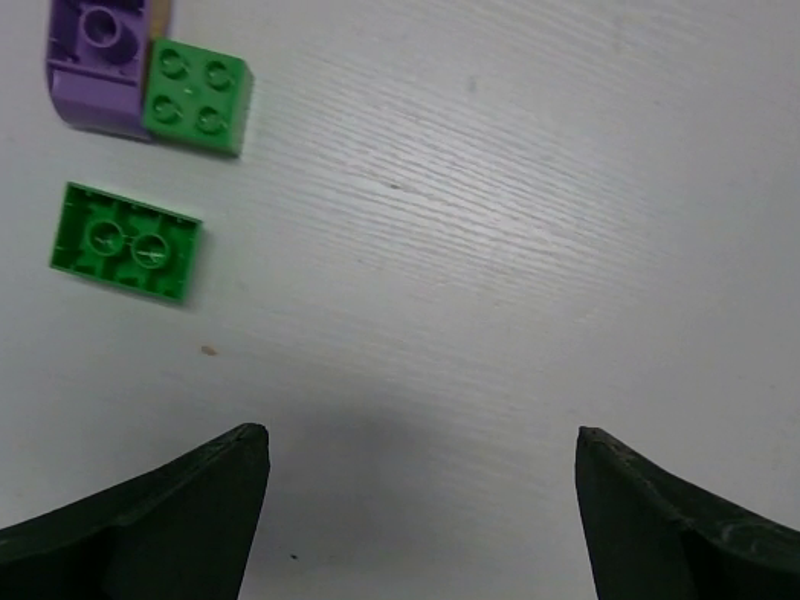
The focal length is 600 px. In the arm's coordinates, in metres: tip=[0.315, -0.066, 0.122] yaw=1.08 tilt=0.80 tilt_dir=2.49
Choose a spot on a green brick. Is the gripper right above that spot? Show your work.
Green brick: pixel (113, 240)
Spot straight below the gripper: (387, 387)
Gap right in the image ≈ -0.102 m
Gap up in the image ≈ 0.058 m
Image right, in the arm's axes = (cos(yaw), sin(yaw)) = (cos(1.08), sin(1.08)) = (0.471, 0.882)
Image up, in the arm's axes = (-sin(yaw), cos(yaw)) = (-0.882, 0.471)
Move = gap right * image right + gap up * image up = -0.102 * (0.471, 0.882) + 0.058 * (-0.882, 0.471) = (-0.099, -0.063) m
New position = tip + move = (0.315, -0.066) + (-0.099, -0.063) = (0.216, -0.129) m
Length of the move = sqrt((-0.099)^2 + (-0.063)^2) = 0.117 m
Lined up (within 0.02 m)? 0.117 >= 0.02, so no
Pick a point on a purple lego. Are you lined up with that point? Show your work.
Purple lego: pixel (96, 38)
Spot straight below the gripper: (387, 387)
Gap right in the image ≈ -0.105 m
Gap up in the image ≈ 0.128 m
Image right, in the arm's axes = (cos(yaw), sin(yaw)) = (cos(1.08), sin(1.08)) = (0.471, 0.882)
Image up, in the arm's axes = (-sin(yaw), cos(yaw)) = (-0.882, 0.471)
Move = gap right * image right + gap up * image up = -0.105 * (0.471, 0.882) + 0.128 * (-0.882, 0.471) = (-0.162, -0.032) m
New position = tip + move = (0.315, -0.066) + (-0.162, -0.032) = (0.153, -0.098) m
Length of the move = sqrt((-0.162)^2 + (-0.032)^2) = 0.165 m
Lined up (within 0.02 m)? 0.165 >= 0.02, so no
